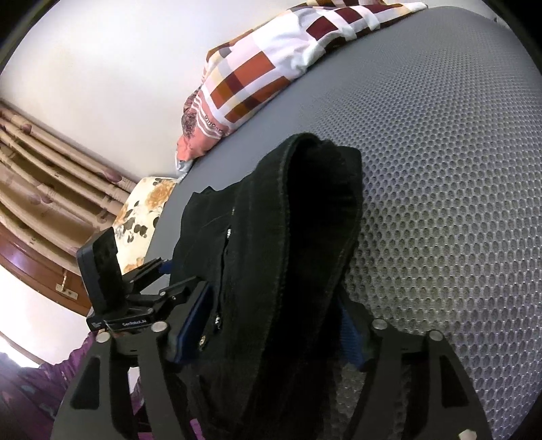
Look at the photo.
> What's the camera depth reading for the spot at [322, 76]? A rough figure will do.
0.27 metres.
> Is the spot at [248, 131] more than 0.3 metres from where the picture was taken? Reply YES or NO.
YES.
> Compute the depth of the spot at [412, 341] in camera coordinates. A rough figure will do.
0.06 metres.
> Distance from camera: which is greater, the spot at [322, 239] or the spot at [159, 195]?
The spot at [159, 195].
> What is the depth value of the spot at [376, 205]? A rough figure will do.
0.12 metres.
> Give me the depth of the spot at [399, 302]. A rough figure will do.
0.09 metres.
